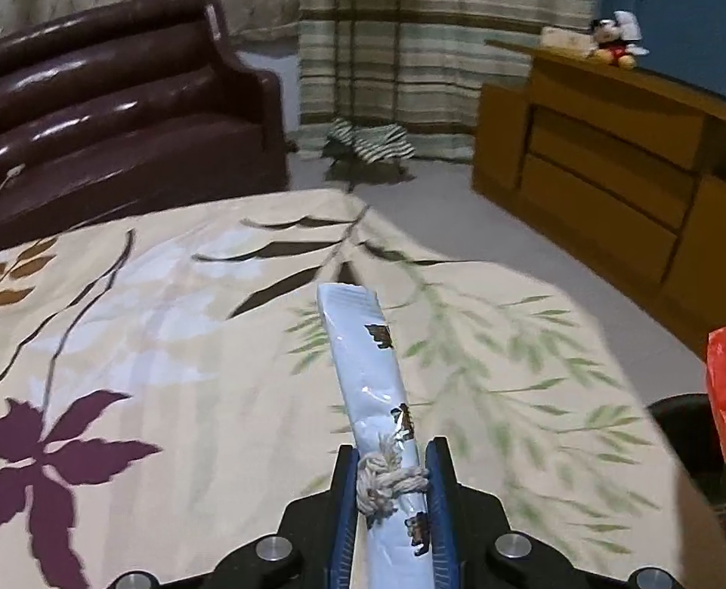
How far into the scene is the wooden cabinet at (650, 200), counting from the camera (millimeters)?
Roughly 1131 millimeters
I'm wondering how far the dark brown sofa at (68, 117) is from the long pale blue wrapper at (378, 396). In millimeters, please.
Roughly 2086 millimeters
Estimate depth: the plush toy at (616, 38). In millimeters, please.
Roughly 1212 millimeters
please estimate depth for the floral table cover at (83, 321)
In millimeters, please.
Roughly 287 millimeters
